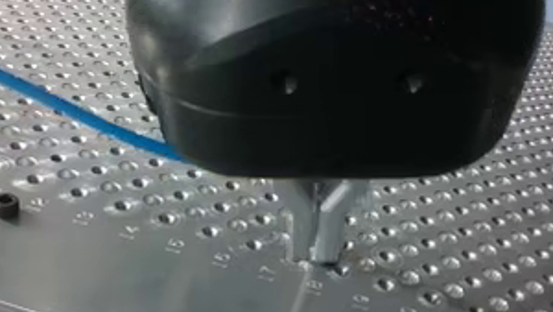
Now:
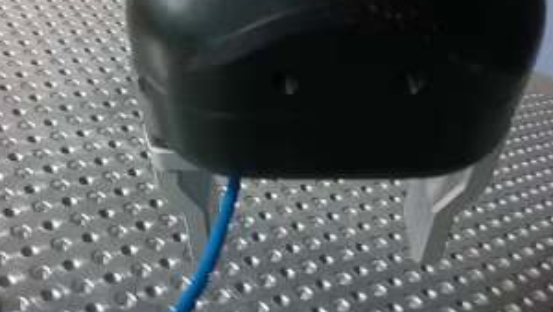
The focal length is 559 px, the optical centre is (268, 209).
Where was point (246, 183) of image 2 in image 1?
hidden
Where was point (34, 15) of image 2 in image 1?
out of view
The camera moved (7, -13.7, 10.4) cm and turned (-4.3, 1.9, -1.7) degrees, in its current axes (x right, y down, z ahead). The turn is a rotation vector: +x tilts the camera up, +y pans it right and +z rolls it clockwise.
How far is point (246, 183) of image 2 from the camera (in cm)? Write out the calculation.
Match in image 1: hidden, so can't triangulate
Depth by eye: about 34.7 cm
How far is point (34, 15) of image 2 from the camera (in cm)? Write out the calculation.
Match in image 1: out of view, so can't triangulate
Depth by eye: about 44.0 cm
